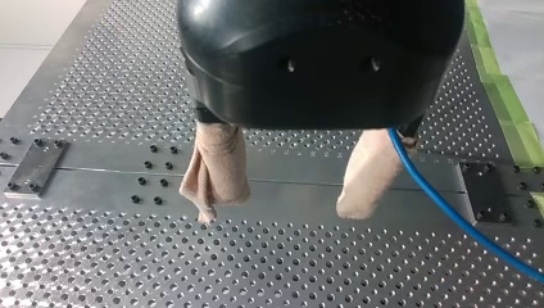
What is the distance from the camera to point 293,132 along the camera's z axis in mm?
608

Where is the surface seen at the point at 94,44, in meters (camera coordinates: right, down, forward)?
(-0.348, -0.233, 0.747)

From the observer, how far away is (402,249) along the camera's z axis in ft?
1.587

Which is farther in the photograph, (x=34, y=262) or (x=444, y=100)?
(x=444, y=100)

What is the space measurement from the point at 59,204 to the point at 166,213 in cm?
14.4

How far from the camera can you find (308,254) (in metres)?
0.477

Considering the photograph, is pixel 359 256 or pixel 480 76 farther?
pixel 480 76

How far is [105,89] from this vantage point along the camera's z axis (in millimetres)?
666

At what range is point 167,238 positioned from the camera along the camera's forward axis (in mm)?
491

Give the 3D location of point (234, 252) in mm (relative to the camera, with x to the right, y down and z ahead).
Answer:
(-52, 106, 479)

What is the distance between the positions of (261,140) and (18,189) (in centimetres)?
34.0

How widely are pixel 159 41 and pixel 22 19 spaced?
1363 millimetres

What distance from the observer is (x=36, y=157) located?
1.854ft

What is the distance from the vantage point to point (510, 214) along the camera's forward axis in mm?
513

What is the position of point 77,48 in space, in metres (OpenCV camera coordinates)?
(-0.375, -0.223, 0.738)

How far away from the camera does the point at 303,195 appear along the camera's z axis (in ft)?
1.748

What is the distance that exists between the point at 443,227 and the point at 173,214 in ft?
1.147

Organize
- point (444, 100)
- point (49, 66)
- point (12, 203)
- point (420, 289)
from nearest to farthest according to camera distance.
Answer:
point (420, 289) → point (12, 203) → point (444, 100) → point (49, 66)

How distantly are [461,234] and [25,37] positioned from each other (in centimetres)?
200.4

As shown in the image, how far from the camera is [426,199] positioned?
0.532 meters

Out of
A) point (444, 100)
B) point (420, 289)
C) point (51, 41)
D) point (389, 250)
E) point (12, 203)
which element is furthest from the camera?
point (51, 41)

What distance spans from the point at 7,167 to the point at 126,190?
183 millimetres

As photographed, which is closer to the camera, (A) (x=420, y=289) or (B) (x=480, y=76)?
(A) (x=420, y=289)
